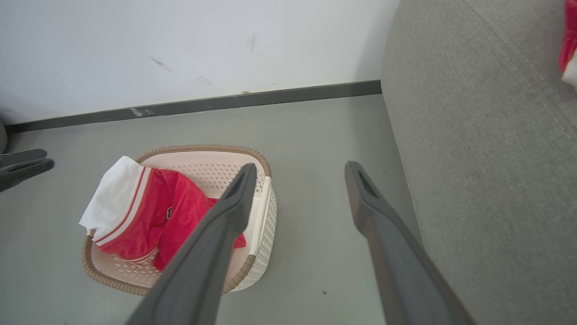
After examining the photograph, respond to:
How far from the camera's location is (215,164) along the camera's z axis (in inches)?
16.96

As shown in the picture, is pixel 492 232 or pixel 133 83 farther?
pixel 133 83

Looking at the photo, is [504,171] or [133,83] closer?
[504,171]

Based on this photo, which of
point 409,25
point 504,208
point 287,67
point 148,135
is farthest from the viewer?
point 148,135

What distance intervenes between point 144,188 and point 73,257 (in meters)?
0.310

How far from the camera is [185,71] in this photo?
0.583 metres

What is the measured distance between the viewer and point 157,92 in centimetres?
65.2

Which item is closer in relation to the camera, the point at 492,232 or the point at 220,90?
the point at 492,232

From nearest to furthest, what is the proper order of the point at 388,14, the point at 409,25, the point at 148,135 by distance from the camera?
the point at 409,25 → the point at 388,14 → the point at 148,135

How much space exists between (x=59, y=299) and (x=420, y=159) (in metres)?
0.743

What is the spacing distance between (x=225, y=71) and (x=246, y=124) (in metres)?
0.146

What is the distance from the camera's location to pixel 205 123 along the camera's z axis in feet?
2.186

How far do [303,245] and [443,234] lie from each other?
25.2 cm

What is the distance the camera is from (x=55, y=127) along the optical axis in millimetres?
811

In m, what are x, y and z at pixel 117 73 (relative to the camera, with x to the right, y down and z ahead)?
(-0.468, -0.231, 0.604)

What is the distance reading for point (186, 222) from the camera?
0.422m

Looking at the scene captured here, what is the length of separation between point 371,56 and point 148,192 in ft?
1.786

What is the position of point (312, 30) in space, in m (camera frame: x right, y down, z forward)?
(0.050, -0.267, 0.471)

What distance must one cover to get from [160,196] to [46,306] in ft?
1.217

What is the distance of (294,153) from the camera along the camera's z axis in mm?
548

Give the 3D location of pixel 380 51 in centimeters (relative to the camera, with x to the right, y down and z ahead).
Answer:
(20.4, -23.7, 49.9)

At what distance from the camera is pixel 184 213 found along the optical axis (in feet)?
1.404

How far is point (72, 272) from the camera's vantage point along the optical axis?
481 mm
